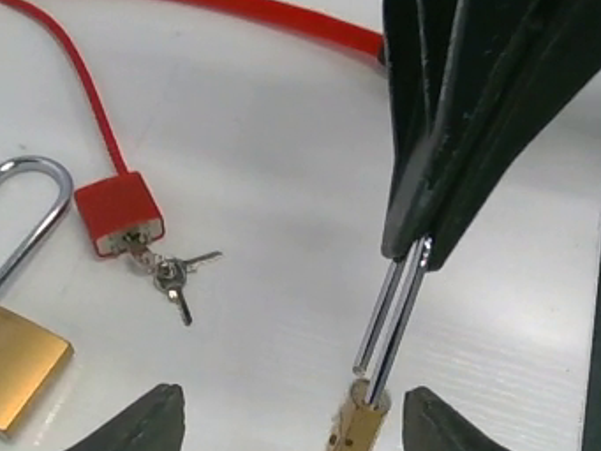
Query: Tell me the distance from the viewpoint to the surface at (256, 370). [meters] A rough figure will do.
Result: 0.29
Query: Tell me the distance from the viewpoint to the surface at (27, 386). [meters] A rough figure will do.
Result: 0.27
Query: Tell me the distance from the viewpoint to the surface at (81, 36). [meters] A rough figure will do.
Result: 0.40
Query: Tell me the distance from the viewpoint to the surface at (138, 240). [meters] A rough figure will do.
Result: 0.32
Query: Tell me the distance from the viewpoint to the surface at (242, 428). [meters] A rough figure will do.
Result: 0.28
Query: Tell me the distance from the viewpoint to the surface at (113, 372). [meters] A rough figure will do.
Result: 0.29
